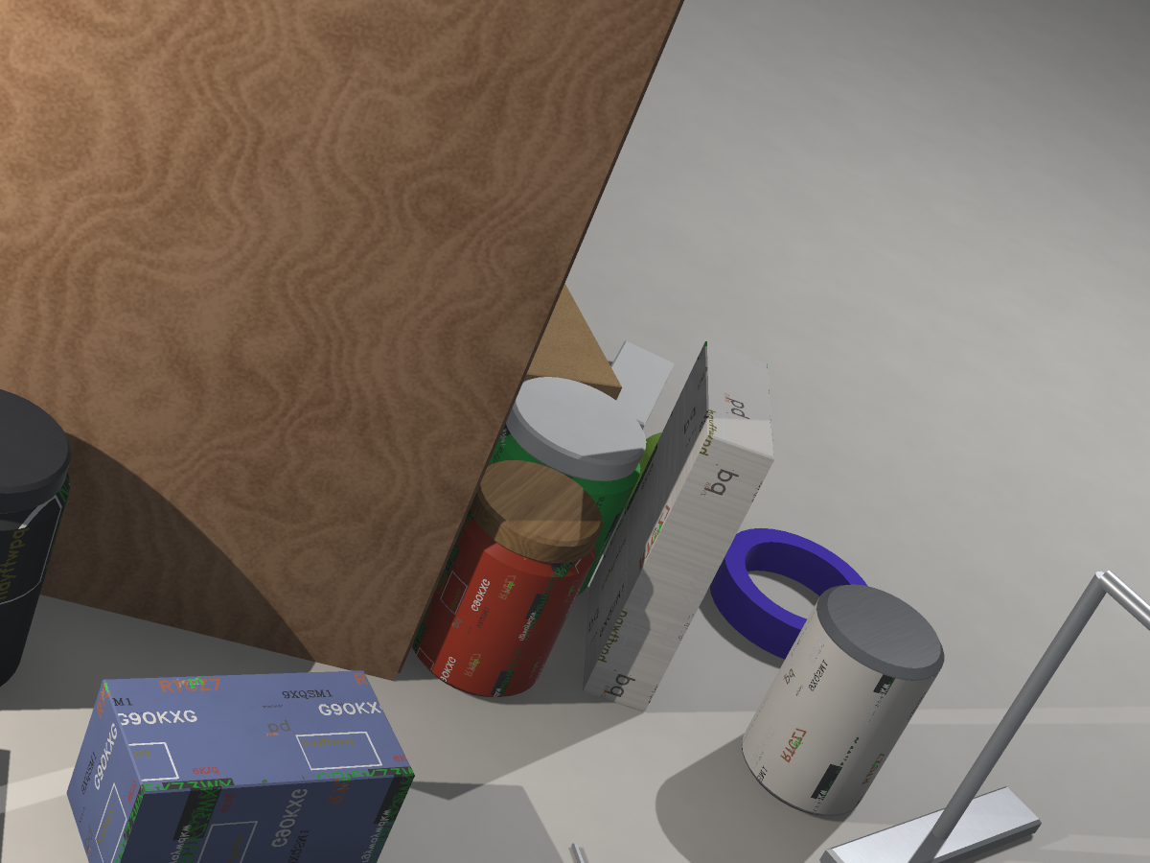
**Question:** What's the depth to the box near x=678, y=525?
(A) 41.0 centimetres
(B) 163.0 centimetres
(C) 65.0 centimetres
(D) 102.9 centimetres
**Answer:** D

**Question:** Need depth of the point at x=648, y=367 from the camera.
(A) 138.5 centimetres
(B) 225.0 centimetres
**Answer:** A

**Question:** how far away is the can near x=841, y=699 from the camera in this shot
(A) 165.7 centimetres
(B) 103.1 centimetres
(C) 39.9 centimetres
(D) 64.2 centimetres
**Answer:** B

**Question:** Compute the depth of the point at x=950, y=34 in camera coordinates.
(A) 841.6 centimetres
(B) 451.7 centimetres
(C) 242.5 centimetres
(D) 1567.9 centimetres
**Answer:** C

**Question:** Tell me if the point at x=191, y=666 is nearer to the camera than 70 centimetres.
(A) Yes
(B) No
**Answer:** B

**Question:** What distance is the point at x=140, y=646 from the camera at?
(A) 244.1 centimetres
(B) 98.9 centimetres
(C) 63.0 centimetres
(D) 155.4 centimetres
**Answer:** B

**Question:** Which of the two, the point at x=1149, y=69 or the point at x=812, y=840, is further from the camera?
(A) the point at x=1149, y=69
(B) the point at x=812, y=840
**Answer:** A

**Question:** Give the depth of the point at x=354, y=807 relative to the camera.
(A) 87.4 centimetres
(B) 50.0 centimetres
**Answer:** A

